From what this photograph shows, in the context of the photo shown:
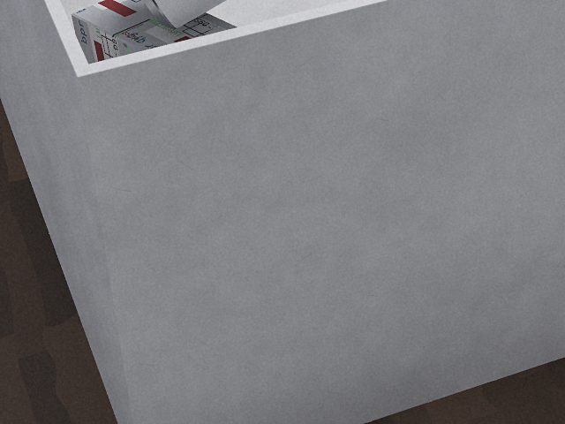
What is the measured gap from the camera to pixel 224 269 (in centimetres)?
46.2

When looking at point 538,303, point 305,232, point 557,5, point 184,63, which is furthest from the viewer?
point 538,303

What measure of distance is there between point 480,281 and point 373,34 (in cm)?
14.7

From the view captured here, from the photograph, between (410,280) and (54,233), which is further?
(54,233)

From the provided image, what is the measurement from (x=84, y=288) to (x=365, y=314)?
0.386 ft

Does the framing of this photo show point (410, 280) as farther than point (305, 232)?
Yes

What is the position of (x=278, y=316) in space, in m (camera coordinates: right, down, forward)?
(-0.001, 0.039, 0.491)

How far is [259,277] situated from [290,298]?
0.019 meters

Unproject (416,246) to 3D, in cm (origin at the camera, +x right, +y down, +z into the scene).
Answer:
(4.9, 1.3, 49.2)

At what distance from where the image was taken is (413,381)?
0.554 metres

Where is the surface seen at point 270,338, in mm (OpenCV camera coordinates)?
(-4, 47, 498)

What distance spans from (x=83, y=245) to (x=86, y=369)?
0.104 meters

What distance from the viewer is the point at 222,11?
2.484ft

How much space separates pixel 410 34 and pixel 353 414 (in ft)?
0.643

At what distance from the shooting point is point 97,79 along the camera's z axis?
0.384 metres

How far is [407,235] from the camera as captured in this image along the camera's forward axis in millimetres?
486

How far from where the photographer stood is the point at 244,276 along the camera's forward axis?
18.42 inches

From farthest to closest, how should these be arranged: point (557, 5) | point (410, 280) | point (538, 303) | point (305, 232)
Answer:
point (538, 303)
point (410, 280)
point (305, 232)
point (557, 5)

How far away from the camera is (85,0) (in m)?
0.766

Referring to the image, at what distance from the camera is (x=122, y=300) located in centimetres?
45.3

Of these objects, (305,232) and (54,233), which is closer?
(305,232)

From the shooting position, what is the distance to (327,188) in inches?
17.82

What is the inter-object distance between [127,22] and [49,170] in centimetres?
14.2
